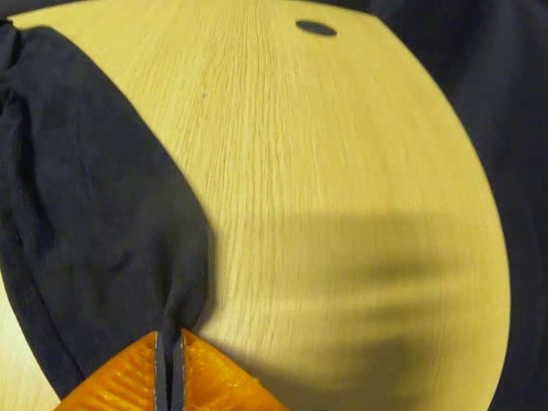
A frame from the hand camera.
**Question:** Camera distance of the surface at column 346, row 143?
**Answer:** Somewhere near 24.3 cm.

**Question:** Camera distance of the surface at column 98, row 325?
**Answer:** Somewhere near 13.7 cm.

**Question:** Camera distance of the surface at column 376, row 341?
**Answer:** Somewhere near 17.2 cm.

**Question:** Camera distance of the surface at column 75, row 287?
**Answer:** Somewhere near 14.3 cm.

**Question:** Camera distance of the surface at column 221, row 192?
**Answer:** Somewhere near 20.0 cm.

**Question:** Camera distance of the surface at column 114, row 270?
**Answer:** Somewhere near 15.4 cm.

